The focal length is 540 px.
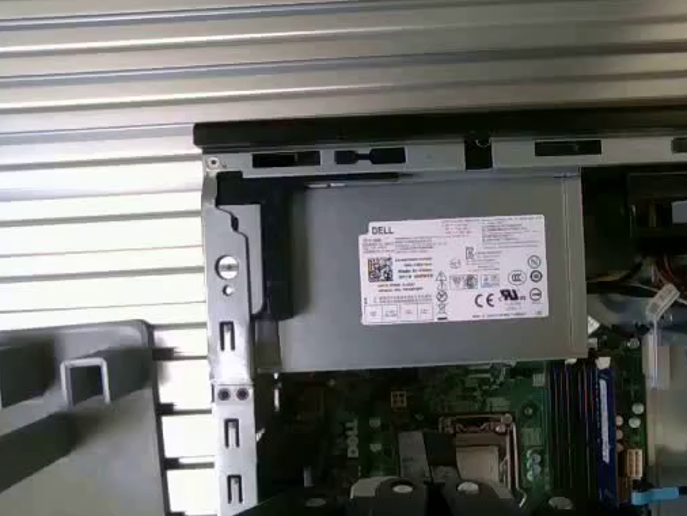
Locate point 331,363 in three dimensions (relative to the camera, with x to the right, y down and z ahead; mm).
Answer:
(-5, 44, 223)

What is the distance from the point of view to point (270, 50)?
0.384 meters

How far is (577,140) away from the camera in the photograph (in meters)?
0.210

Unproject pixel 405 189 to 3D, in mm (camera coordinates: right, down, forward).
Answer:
(26, -28, 224)

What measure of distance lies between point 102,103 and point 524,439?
0.376 meters

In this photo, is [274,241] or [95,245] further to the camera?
[95,245]

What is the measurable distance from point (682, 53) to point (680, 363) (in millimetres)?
217

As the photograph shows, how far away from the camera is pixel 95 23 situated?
0.395 meters

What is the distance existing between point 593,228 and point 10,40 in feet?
1.417

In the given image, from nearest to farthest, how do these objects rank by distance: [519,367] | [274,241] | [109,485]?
[274,241]
[519,367]
[109,485]

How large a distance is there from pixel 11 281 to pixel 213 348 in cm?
26.3

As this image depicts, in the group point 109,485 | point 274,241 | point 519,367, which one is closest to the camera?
point 274,241

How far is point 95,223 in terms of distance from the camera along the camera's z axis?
0.392 metres

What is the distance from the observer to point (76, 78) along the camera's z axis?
395 millimetres

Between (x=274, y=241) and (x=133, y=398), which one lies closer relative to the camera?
(x=274, y=241)

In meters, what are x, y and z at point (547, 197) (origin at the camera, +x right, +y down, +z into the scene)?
(0.085, -0.025, 0.220)

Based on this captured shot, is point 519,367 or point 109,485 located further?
point 109,485

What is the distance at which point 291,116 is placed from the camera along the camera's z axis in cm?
38.2

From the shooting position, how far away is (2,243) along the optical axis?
1.306ft

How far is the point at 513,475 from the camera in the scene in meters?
0.350

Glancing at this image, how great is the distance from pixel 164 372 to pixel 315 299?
0.208m

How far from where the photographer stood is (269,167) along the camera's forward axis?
0.218 metres

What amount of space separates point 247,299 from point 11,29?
324mm
